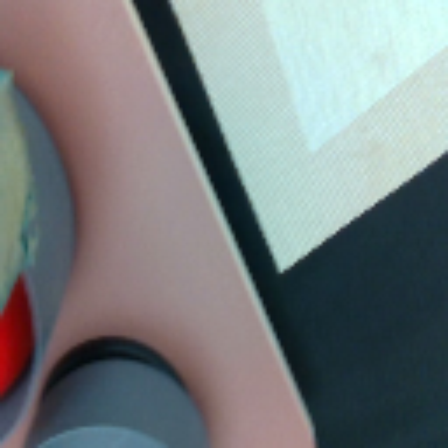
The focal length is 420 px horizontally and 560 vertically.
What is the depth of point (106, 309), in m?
0.27
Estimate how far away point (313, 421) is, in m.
0.31
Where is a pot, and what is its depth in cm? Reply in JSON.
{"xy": [113, 393], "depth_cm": 24.3}
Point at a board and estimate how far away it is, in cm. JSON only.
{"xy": [176, 211], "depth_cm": 25.3}
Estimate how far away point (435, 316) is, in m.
0.28
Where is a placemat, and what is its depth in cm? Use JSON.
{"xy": [334, 89], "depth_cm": 23.2}
